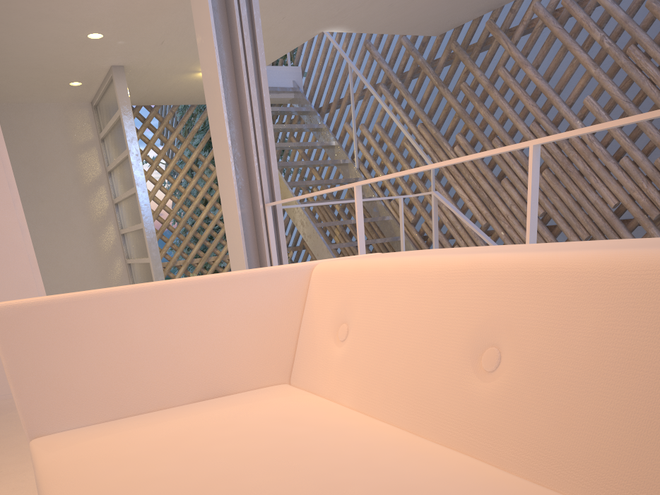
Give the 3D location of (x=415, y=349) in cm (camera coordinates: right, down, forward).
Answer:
(8, 9, 56)

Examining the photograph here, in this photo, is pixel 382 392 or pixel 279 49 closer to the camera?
pixel 382 392

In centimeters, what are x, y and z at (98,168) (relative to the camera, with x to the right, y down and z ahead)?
(-132, -42, 369)

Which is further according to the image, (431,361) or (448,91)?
(448,91)

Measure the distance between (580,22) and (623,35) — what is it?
194 centimetres

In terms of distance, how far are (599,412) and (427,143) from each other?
9.84 ft

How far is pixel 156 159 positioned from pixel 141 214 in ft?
3.21

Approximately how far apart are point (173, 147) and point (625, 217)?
2944 millimetres

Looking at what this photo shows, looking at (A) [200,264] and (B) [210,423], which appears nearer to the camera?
(B) [210,423]

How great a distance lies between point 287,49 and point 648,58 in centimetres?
152

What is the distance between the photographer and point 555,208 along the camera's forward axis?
2706 mm

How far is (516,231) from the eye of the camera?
2.86 m

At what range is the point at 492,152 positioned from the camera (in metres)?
1.17

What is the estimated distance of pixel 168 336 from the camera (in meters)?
0.70

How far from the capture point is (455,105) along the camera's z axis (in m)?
3.13

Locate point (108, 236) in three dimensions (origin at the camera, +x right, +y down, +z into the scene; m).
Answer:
(-1.31, -0.06, 3.69)

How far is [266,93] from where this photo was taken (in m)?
2.11

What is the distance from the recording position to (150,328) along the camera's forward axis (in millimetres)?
691

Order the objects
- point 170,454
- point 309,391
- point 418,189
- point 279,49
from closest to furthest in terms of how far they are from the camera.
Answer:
point 170,454 → point 309,391 → point 279,49 → point 418,189

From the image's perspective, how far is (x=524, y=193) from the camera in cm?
281

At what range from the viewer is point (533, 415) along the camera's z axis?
1.36ft

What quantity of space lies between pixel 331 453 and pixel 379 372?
0.51 feet

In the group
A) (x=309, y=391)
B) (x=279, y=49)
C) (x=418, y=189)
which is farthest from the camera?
(x=418, y=189)
